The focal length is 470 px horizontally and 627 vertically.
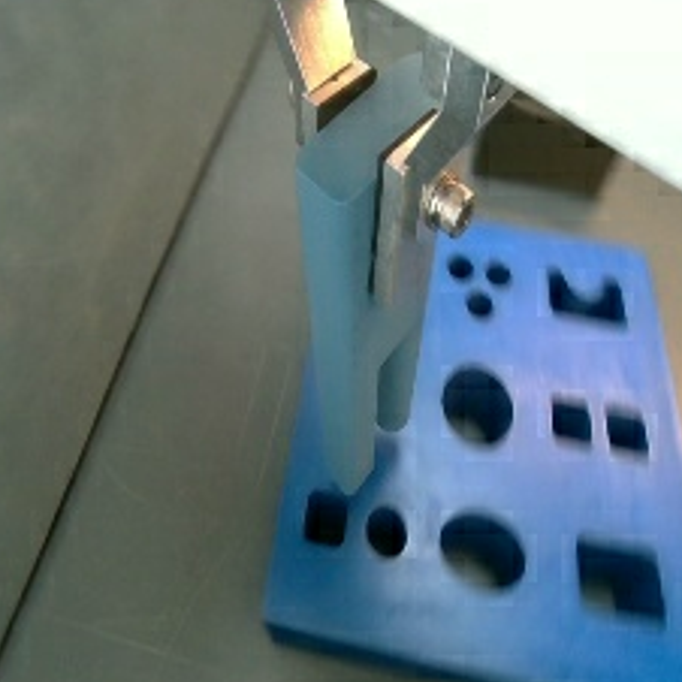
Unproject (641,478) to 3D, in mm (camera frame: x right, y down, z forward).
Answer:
(172, 59, 270)

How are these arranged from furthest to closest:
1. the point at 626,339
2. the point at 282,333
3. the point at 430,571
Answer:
the point at 282,333
the point at 626,339
the point at 430,571

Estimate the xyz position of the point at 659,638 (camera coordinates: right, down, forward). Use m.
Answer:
(0.158, 0.111, 0.234)

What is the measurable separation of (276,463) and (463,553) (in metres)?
0.13

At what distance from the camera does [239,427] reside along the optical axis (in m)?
0.34

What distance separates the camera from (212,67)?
47.7 centimetres

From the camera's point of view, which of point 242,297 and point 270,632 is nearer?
point 270,632

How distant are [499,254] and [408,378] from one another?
0.511ft

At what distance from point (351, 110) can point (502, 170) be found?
0.36 metres

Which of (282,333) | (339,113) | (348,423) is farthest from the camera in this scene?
(282,333)

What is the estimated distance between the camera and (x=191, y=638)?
10.89 inches

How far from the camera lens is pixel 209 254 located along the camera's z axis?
1.335 ft

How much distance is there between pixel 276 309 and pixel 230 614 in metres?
0.17

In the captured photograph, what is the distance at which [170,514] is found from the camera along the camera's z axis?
12.14 inches

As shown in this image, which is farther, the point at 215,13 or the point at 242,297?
the point at 215,13

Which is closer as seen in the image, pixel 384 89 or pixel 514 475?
pixel 384 89

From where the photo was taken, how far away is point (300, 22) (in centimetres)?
12.0

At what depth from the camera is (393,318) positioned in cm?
17.5

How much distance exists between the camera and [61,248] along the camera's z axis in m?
0.33

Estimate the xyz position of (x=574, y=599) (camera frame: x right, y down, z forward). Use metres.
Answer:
(0.120, 0.100, 0.242)

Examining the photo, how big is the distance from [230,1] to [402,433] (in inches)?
16.82

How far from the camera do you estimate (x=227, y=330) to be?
373 millimetres

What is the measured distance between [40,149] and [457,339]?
30.7 cm
